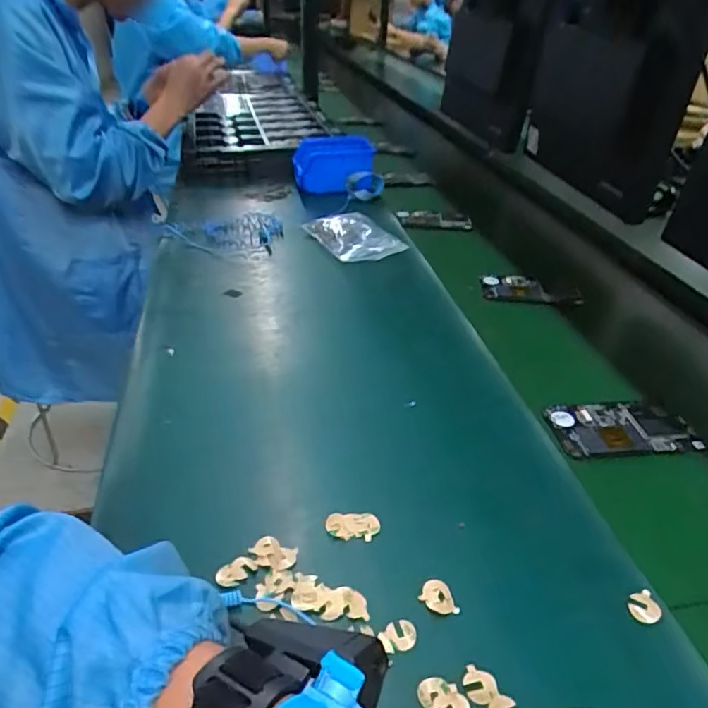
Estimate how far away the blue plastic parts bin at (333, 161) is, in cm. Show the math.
Edges: (292, 164), (373, 164)
True size ~ 14.2 cm
Apparent size = 373 - 292 = 81 px
Focal length ~ 550 px
Distance = focal length * true size / apparent size = 550 * 14.2 / 81 = 96.4 cm
